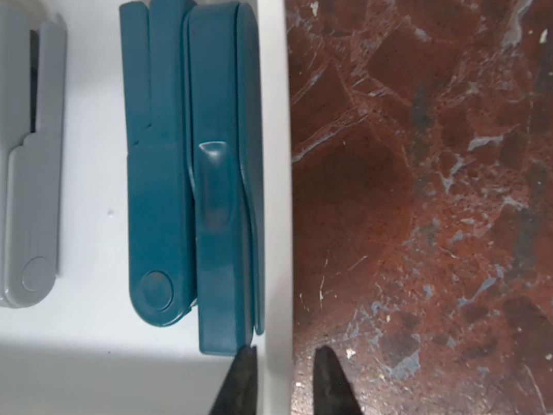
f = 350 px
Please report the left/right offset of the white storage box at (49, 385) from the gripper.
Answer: 13.1 cm left
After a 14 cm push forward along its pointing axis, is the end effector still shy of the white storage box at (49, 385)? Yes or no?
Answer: no
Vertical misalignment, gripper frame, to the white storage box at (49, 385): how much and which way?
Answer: 10.5 cm down
